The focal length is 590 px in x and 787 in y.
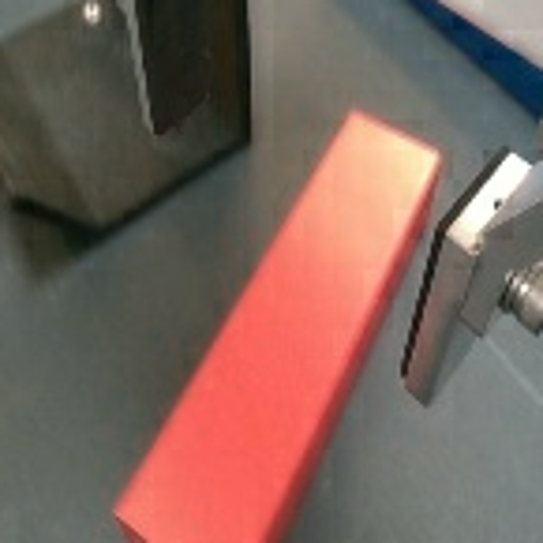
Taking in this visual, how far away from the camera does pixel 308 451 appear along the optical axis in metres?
0.172

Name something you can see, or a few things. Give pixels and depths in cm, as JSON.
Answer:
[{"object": "fixture", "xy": [88, 84], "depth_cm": 28.2}]

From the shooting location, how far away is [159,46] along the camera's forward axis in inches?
6.11

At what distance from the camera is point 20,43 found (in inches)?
11.74

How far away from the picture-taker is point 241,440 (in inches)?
6.73

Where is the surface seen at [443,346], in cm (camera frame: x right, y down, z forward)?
(3.7, 1.2, 12.6)

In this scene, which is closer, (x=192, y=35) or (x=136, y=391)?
(x=192, y=35)

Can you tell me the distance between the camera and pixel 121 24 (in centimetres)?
30.4

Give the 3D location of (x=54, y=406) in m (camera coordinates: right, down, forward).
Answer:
(-0.078, 0.036, 0.207)

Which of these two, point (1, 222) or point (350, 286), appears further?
point (1, 222)

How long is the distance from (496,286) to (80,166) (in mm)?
195

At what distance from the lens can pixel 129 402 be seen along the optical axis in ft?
0.678

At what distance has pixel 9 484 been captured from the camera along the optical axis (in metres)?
0.192

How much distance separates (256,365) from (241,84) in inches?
4.17

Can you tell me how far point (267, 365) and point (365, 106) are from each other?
0.136 metres

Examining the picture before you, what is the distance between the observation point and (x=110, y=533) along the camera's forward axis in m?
0.184

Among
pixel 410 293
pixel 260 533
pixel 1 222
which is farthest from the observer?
pixel 1 222

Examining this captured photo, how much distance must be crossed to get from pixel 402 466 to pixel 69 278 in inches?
5.51
